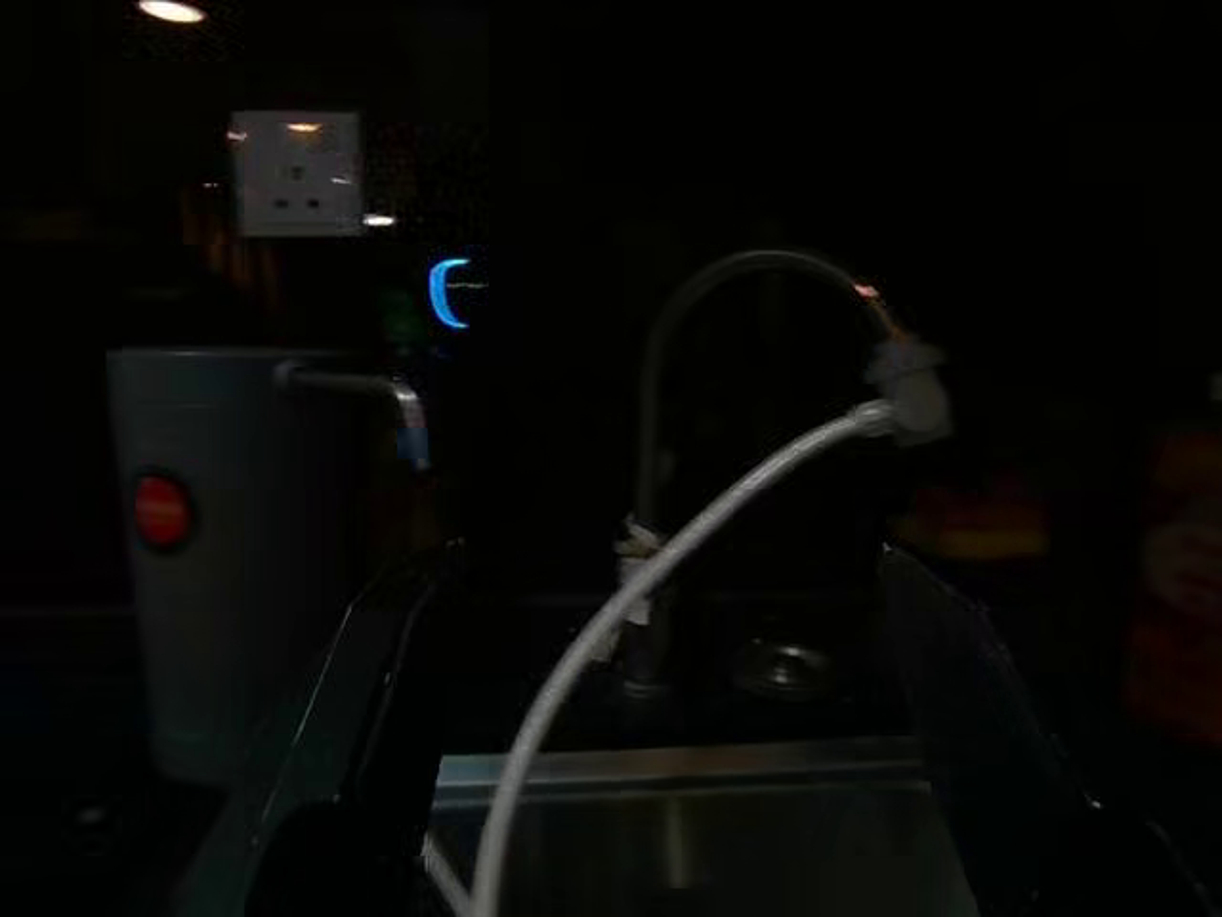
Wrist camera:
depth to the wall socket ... 51.5 cm.
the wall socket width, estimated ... 8.2 cm.
